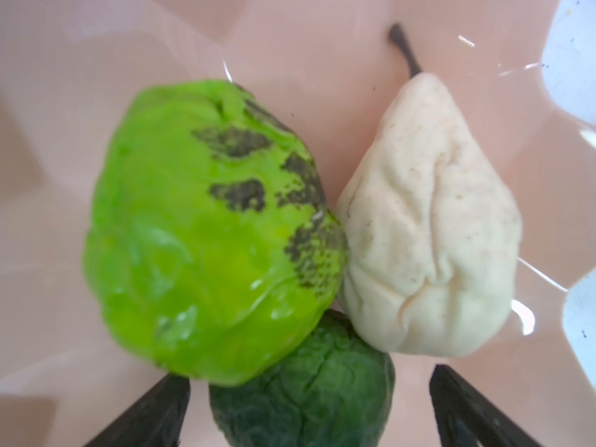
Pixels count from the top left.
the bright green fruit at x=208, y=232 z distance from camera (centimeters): 4.6
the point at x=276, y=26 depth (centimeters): 8.8
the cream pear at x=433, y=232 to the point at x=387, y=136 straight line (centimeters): 2.8
